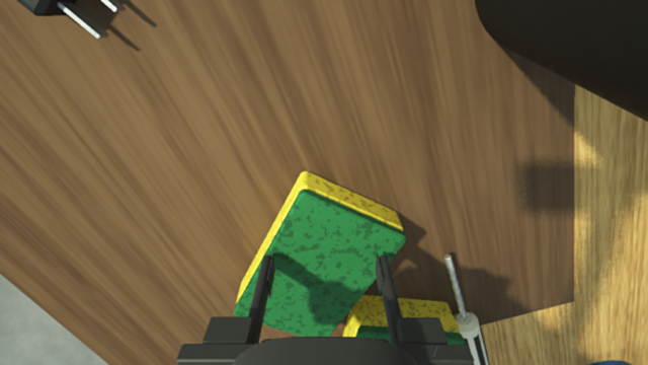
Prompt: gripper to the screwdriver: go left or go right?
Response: Right

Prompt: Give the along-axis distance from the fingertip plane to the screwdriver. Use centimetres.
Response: 2.0 cm

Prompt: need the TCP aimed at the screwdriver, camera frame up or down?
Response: Down

